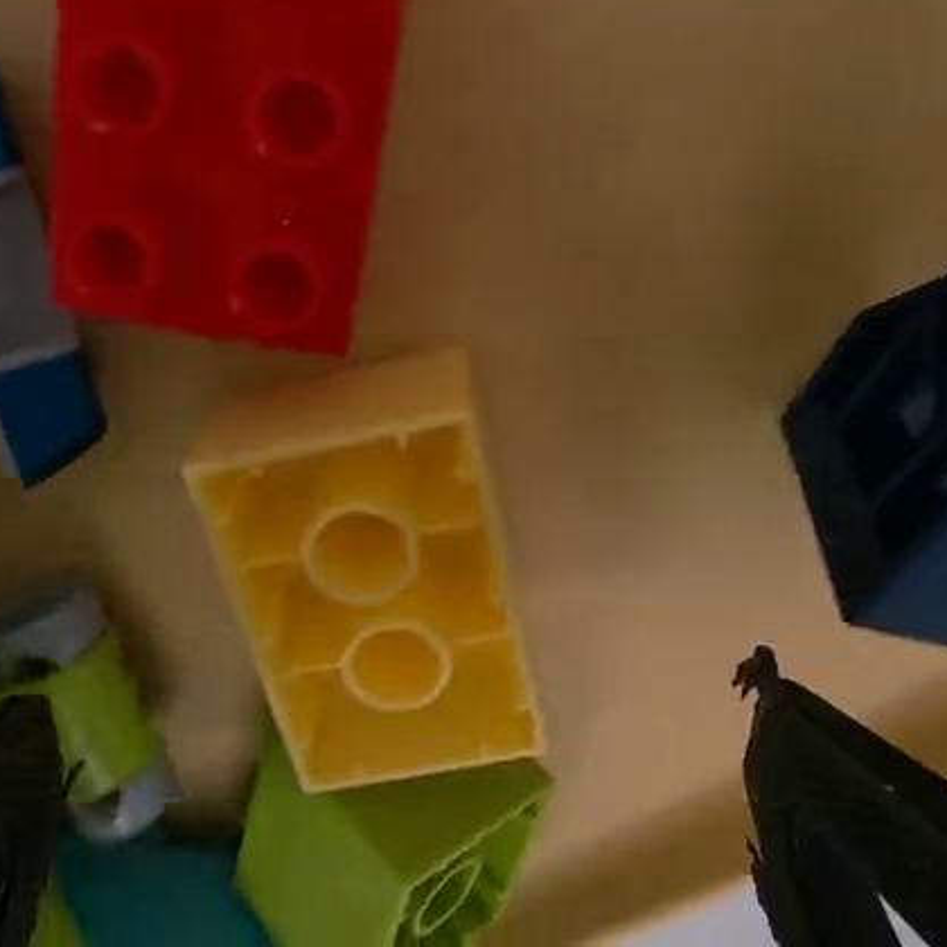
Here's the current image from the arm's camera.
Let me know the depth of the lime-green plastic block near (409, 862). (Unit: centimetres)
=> About 11.3 cm.
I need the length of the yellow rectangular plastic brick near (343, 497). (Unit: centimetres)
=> I'd guess 5.0 cm.
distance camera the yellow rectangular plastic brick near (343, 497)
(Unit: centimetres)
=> Approximately 9.6 cm.
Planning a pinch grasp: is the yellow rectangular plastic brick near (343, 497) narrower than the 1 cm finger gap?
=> no
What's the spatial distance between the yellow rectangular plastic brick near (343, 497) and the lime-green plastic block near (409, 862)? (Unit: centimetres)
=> About 5.2 cm.
